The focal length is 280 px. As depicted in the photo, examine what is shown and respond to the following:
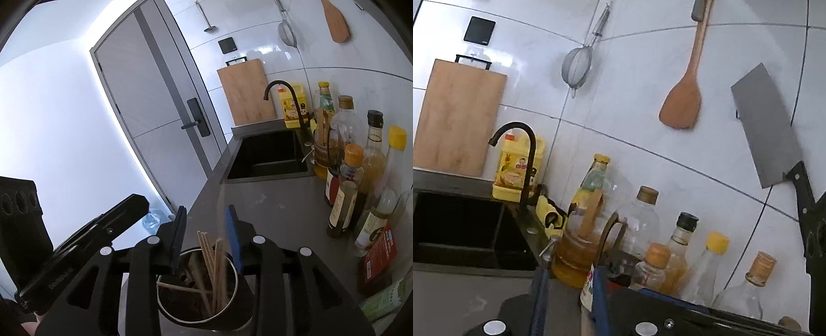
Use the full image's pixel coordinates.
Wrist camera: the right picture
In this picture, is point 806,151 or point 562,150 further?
point 562,150

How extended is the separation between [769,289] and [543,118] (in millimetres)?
877

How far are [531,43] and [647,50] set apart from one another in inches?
17.27

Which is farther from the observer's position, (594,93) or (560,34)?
(560,34)

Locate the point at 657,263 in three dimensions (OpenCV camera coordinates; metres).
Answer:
(0.055, 0.130, 0.375)

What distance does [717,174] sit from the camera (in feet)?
1.49

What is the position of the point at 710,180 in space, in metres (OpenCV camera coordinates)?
(0.156, 0.018, 0.463)

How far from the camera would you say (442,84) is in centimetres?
72.7

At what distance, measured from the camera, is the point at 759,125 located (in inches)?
15.44

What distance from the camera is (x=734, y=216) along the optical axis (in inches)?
16.15

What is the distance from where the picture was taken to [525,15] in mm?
827

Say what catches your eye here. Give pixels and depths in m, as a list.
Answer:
- strainer (578,67): 0.843 m
- wooden spatula (685,96): 0.531 m
- cleaver (766,128): 0.380 m

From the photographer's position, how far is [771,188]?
1.219 feet

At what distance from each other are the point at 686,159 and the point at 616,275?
24.4 centimetres

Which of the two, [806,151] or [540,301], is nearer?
[540,301]

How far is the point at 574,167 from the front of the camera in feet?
2.78

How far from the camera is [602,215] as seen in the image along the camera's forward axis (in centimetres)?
55.4

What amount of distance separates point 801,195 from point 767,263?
9.9 centimetres
